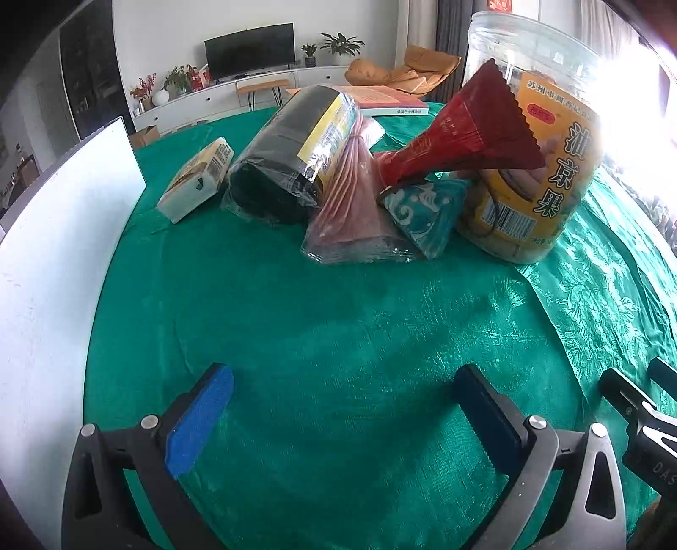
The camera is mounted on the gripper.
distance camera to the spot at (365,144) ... 187 mm
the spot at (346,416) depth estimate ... 103 mm
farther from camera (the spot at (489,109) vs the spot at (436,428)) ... The spot at (436,428)
